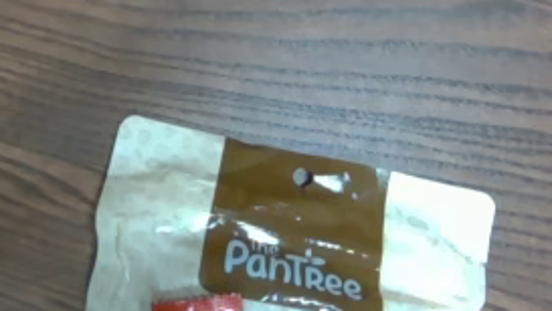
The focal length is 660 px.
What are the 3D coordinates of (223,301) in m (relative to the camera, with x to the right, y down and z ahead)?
(-0.020, 0.054, 0.243)

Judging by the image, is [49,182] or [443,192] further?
[443,192]

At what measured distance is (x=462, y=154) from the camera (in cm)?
29.2

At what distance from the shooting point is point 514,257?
0.967 feet

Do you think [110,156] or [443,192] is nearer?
[110,156]

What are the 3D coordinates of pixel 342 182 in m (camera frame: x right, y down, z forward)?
(0.026, 0.011, 0.278)

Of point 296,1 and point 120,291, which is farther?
point 296,1

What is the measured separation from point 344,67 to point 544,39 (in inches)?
3.36

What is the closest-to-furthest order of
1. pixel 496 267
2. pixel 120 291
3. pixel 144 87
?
pixel 120 291 → pixel 144 87 → pixel 496 267

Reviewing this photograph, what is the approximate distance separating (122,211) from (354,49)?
0.388 ft

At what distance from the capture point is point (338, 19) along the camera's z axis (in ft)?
0.933

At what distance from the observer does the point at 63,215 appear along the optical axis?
10.32 inches

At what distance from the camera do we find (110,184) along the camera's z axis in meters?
0.259

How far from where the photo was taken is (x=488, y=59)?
29.5 cm

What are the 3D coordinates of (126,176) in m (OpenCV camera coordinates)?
(-0.061, 0.009, 0.261)

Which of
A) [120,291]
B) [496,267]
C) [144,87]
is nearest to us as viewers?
[120,291]

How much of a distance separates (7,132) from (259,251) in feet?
0.375

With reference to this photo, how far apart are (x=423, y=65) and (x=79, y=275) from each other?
6.62 inches

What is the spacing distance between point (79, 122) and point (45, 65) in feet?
0.092

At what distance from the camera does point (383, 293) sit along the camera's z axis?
0.264 meters

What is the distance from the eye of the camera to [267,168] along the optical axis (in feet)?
0.893

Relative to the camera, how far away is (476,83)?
0.294 meters

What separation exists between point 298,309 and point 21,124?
0.438 feet
